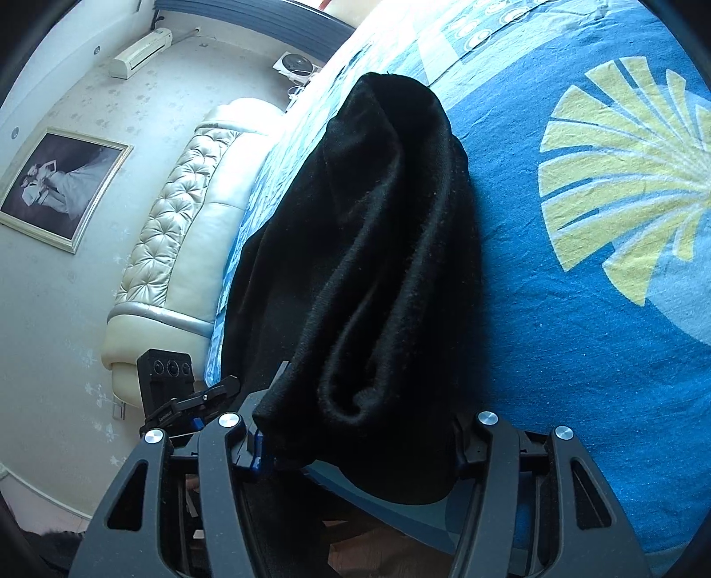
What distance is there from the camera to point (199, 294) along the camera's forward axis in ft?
3.513

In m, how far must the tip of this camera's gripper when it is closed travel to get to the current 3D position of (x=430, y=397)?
0.043

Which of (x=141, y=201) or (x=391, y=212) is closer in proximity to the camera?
(x=391, y=212)

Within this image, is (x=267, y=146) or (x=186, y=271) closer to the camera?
(x=186, y=271)

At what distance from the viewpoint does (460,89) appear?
0.481 ft

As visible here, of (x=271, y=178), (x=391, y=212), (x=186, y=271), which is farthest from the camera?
(x=186, y=271)

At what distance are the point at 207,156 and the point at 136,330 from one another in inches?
42.37

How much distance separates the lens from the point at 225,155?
1321 mm

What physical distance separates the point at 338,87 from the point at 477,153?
607 millimetres

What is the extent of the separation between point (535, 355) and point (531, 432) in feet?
0.089

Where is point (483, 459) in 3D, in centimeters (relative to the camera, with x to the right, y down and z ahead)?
(3.5, 4.6, 6.2)

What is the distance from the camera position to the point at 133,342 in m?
0.873

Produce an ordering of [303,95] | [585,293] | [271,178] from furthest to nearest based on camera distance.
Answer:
[303,95] > [271,178] > [585,293]

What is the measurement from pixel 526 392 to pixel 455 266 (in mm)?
55

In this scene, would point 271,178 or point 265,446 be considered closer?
point 265,446

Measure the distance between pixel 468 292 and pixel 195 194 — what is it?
1559 millimetres

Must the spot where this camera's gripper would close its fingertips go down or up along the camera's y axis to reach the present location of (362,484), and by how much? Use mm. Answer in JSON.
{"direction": "down", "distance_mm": 50}

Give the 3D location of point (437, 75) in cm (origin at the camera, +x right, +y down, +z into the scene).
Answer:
(7.0, -20.1, 17.7)

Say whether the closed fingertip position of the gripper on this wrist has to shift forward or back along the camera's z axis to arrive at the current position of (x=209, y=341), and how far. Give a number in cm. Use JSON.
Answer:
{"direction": "forward", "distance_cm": 91.1}

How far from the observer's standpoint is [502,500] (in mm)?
42

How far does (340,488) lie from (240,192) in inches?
58.55

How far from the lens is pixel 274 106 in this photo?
158.0 cm

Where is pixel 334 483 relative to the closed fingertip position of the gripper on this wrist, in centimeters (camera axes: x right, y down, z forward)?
(-1.8, 8.5, 1.9)

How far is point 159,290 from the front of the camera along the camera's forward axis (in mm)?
994

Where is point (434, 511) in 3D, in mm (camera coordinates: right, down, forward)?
(33, 93, 88)

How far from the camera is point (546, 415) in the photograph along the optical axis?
69 mm

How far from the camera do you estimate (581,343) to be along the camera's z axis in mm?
66
